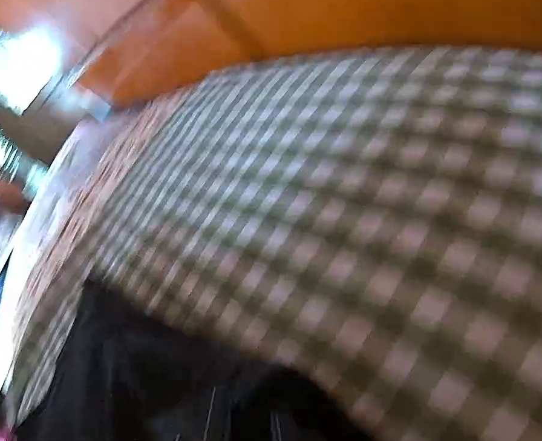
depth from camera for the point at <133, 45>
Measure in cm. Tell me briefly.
59.2 centimeters or so.
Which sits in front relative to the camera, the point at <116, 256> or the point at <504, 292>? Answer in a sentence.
The nearer one is the point at <504, 292>.
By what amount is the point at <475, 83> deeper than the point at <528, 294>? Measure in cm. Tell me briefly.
by 8.4 centimeters
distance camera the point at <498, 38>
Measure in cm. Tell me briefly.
24.6 centimeters or so.
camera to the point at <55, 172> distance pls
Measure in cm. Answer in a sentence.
The point at <55, 172> sits about 88.0 centimeters away.
